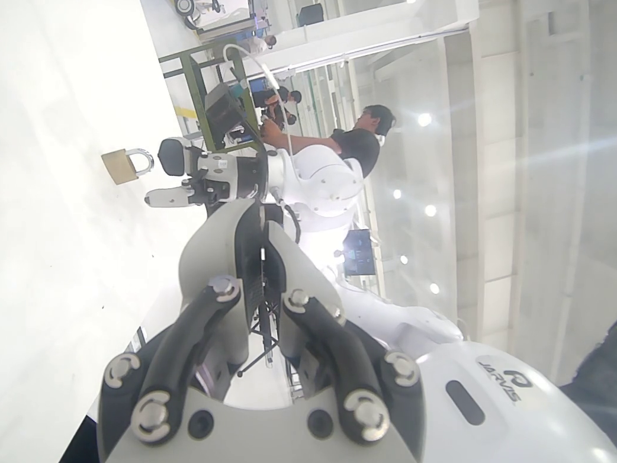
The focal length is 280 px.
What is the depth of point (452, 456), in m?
0.32
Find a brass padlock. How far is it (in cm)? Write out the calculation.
Pixel: (118, 164)
Edges: (124, 149), (133, 180)
Size in the image = sqrt((133 - 124)^2 + (180 - 149)^2) = 32 px
True size: about 4.2 cm
Depth = focal length * true size / size in the image = 280 * 4.2 / 32 = 36.8 cm
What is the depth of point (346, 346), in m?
0.07
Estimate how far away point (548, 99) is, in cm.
274.8
